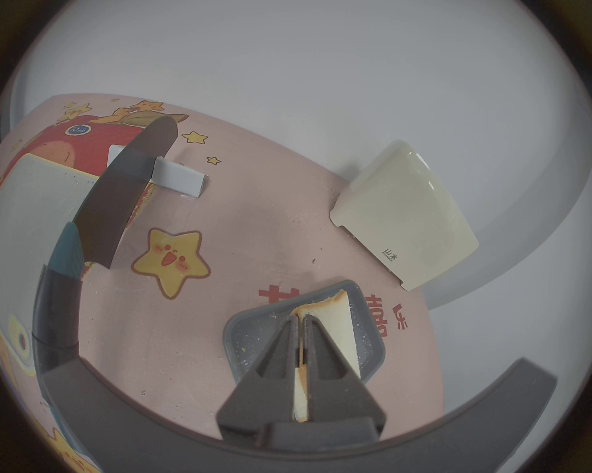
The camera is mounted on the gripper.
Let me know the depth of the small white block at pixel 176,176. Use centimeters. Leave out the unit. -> 13
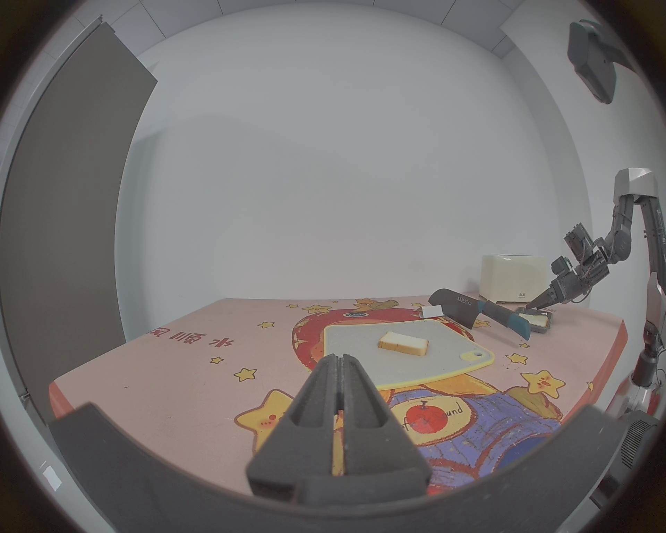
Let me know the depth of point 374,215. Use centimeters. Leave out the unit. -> 64
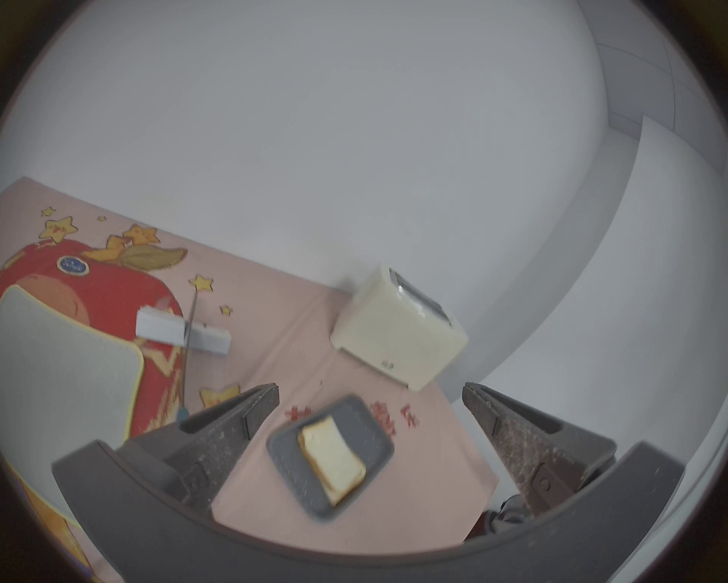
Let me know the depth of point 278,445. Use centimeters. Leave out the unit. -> 17
